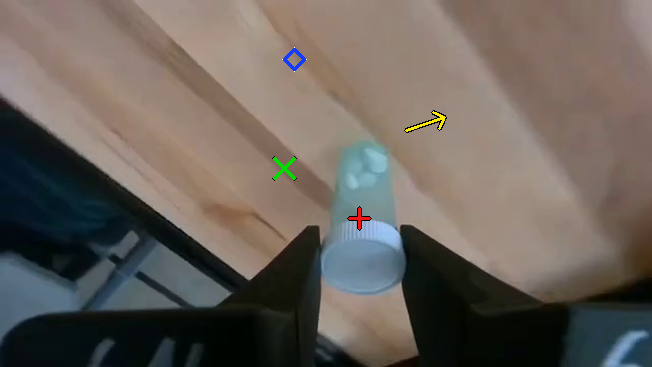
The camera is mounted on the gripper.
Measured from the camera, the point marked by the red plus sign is 4 in away.
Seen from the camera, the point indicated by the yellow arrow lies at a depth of 6 in.
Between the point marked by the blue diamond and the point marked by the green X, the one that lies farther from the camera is the point marked by the green X.
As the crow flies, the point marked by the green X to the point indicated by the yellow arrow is 3 in.
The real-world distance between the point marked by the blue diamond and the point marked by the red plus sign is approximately 3 in.
